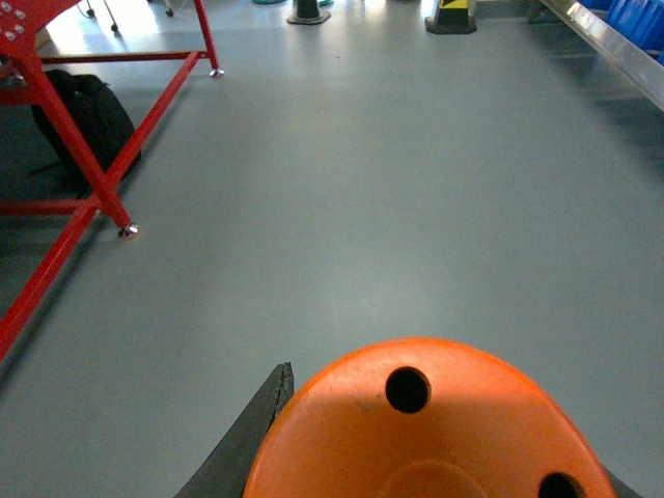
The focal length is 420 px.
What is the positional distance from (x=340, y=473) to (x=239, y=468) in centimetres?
1.9

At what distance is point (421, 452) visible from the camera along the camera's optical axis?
0.07 metres

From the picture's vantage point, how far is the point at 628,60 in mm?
1797

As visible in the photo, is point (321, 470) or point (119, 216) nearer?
point (321, 470)

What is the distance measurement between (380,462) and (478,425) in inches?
0.70

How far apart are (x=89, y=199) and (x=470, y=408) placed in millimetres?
1755

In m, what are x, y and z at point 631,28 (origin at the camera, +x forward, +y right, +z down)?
(1.828, 1.284, -1.010)

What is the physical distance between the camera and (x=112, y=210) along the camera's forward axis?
5.019 ft

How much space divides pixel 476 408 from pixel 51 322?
1620mm

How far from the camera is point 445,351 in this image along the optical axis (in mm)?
73

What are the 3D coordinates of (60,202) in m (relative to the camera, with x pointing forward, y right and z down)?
(1.561, -1.049, -0.207)

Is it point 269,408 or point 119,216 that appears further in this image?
point 119,216

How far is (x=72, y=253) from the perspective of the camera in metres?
1.58

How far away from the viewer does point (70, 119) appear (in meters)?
1.27

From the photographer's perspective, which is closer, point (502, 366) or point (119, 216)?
point (502, 366)

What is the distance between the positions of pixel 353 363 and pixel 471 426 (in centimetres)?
2.3

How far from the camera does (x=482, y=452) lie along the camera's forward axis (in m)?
0.07

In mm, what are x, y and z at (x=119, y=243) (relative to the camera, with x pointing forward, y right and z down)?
(1607, -849, -56)

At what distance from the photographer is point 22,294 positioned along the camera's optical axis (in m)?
1.24

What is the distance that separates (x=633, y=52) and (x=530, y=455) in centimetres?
228.4

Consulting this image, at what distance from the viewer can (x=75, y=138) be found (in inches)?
51.04
